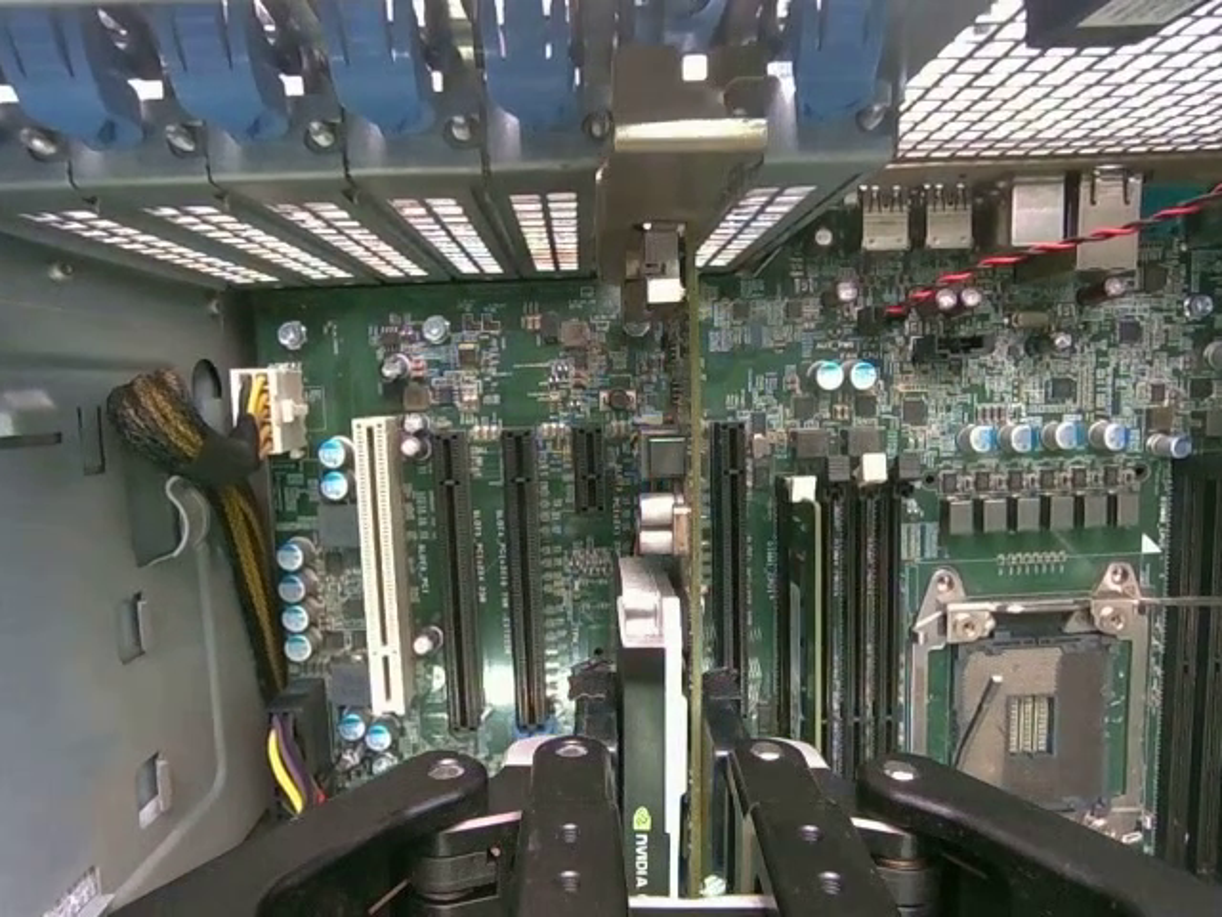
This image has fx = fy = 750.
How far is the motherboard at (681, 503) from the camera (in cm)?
23.0
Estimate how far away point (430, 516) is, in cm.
22.4
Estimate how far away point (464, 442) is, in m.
0.219
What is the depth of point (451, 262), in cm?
18.9
